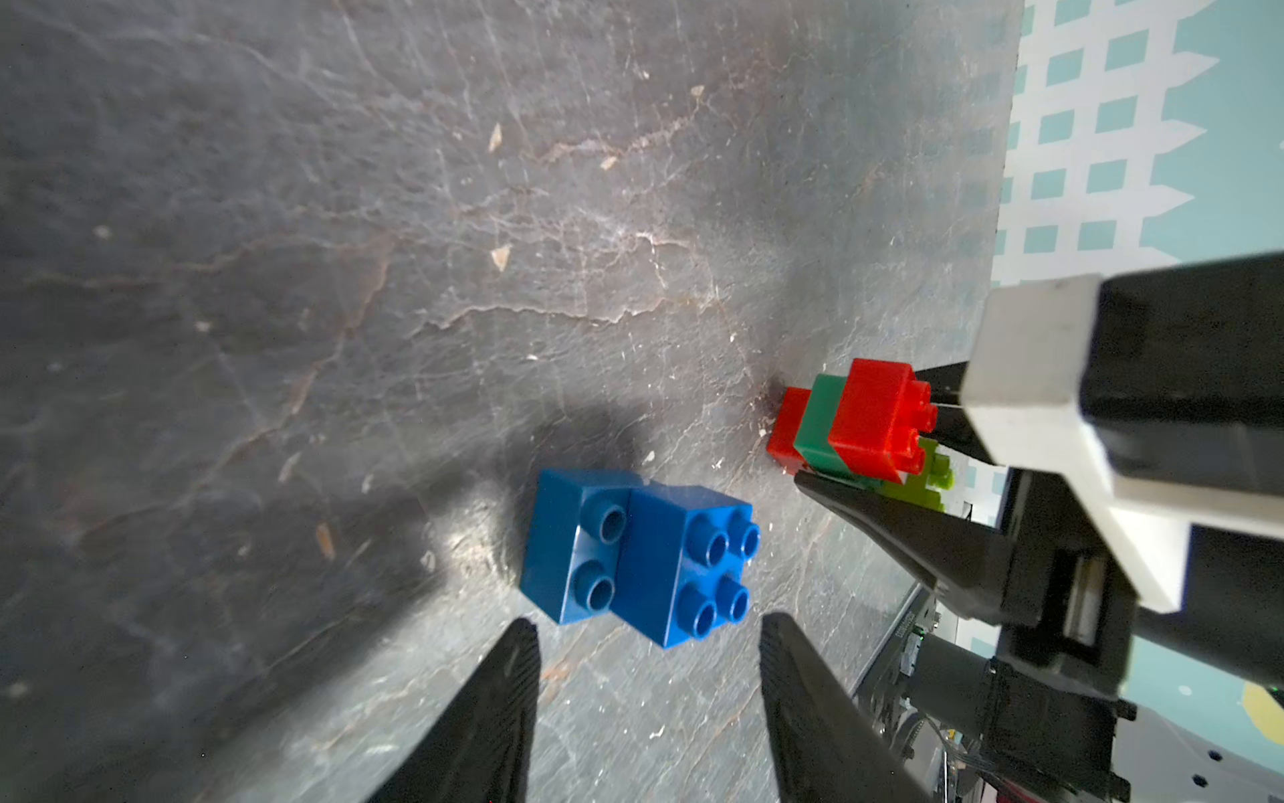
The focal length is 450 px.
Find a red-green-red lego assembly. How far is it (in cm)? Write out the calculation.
Position in the image: (885, 413)
Endpoints: (870, 476), (898, 363)
Size in pixels = sqrt((898 - 870)^2 + (476 - 363)^2) = 116 px
Physical size ≈ 4.0 cm
Depth = focal length * physical size / size in pixels = 450 * 4.0 / 116 = 15.5 cm
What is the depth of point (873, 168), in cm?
25.7
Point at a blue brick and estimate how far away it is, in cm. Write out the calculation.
Position in the image: (582, 500)
Endpoints: (528, 536), (619, 553)
Size in pixels = sqrt((619 - 528)^2 + (553 - 536)^2) = 93 px
Physical size ≈ 2.4 cm
Depth = focal length * physical size / size in pixels = 450 * 2.4 / 93 = 11.6 cm
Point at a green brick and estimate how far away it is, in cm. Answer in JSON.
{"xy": [813, 447], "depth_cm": 17.9}
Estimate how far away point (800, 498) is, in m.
0.24
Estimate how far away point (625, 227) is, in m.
0.13
